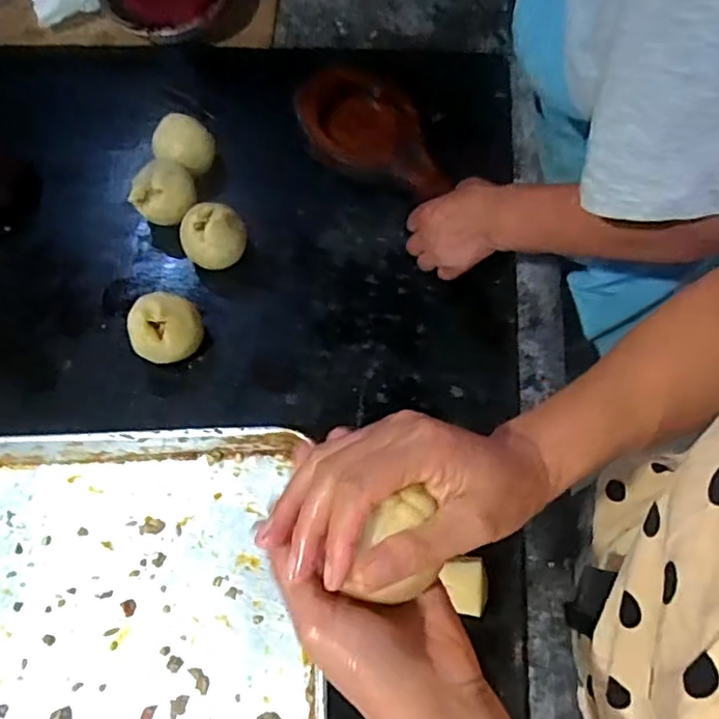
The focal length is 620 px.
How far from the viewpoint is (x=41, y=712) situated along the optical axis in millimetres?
535

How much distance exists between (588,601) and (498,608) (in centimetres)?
18.3

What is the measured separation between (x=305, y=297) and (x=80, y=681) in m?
0.44

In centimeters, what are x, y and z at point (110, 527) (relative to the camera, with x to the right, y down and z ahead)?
(-25.1, 17.0, 60.4)

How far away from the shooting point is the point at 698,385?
1.105 ft

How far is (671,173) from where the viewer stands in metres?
0.41

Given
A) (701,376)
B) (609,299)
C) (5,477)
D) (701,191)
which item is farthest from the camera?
(609,299)

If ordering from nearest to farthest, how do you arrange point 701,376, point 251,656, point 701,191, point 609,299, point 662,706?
point 662,706 < point 701,376 < point 701,191 < point 251,656 < point 609,299

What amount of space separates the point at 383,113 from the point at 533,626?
0.61 m

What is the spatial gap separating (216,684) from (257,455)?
215mm

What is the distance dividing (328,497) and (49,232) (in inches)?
25.33

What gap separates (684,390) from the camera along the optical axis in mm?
338

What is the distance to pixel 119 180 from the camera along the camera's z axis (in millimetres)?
790

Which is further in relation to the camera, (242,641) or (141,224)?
(141,224)

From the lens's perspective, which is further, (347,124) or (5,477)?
(347,124)

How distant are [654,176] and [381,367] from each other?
32.8 cm

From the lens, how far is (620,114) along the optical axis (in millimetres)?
404

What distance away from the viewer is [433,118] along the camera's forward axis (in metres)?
0.80

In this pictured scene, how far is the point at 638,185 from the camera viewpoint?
1.397ft

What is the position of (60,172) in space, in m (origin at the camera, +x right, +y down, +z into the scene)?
(-0.388, -0.241, 0.800)

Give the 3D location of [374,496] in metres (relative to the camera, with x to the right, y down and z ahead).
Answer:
(0.006, 0.062, 0.277)

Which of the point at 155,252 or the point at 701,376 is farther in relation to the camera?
the point at 155,252

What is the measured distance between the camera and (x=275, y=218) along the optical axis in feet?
2.46
